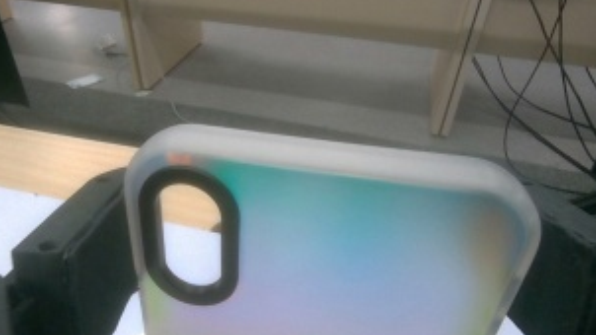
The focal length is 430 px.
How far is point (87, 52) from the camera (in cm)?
205.3
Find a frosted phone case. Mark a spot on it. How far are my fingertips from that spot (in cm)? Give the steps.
Where the fingertips would meet: at (300, 185), depth ≈ 11.2 cm
Frosted phone case: at (381, 247), depth ≈ 7.3 cm
Ahead = object depth − fingertip depth = 7.3 − 11.2 = -3.9 cm
Right of the fingertips ≈ 1.1 cm
Down from the fingertips ≈ 0.8 cm
Total distance = √(ahead² + right² + down²) = √((-3.9)² + 1.1² + 0.8²) = 4.1 cm
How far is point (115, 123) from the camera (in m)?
1.56
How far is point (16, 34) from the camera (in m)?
2.22
